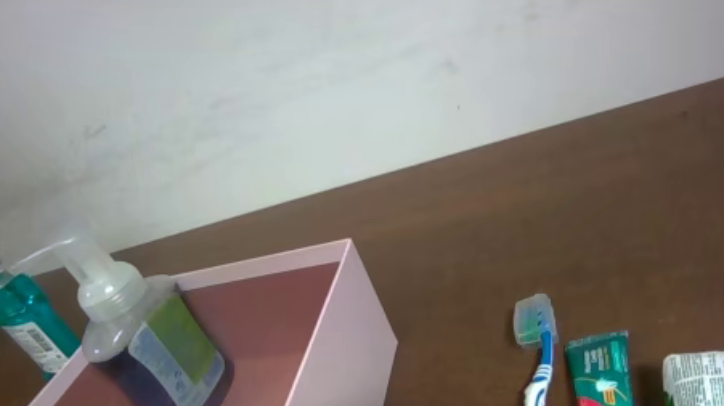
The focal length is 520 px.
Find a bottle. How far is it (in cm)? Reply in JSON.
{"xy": [146, 344], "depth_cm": 34.3}
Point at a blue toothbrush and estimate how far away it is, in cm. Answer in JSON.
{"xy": [535, 313], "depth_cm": 32.7}
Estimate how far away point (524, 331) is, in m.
0.325
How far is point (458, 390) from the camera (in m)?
0.319
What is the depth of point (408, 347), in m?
0.369
